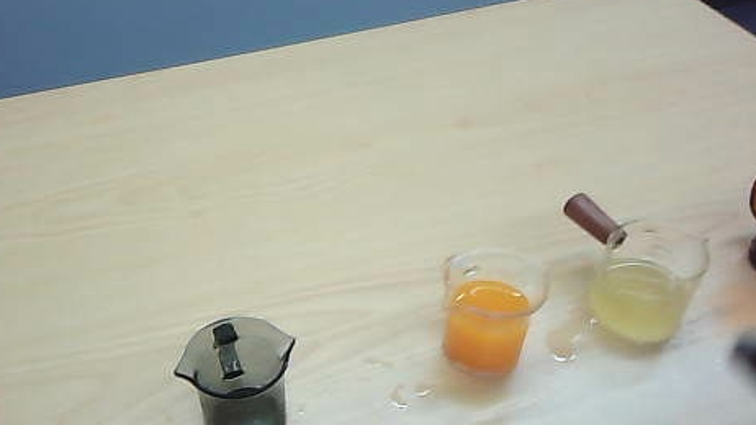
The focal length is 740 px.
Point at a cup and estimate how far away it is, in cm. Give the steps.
Position in the image: (495, 286)
Edges: (445, 311), (535, 311)
Span in pixels = 535 − 445 = 90 px
True span ≈ 5.3 cm
Distance = focal length × true span ÷ span in pixels = 740 × 5.3 ÷ 90 = 43.6 cm
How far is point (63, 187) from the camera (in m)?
0.625
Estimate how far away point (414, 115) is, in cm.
68.4
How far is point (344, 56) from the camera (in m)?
0.762
